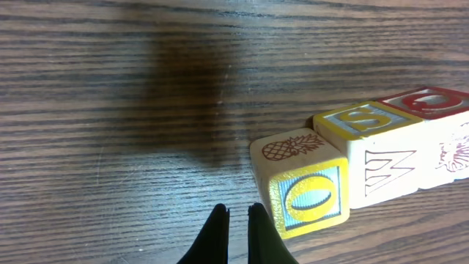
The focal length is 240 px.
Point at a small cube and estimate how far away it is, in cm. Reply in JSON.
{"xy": [435, 103], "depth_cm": 9.5}
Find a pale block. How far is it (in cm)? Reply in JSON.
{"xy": [374, 132], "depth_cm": 8.4}
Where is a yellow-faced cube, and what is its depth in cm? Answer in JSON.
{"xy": [300, 168], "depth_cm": 8.3}
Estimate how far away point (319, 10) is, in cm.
9.2
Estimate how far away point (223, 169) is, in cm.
11.1
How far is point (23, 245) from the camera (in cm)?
11.0
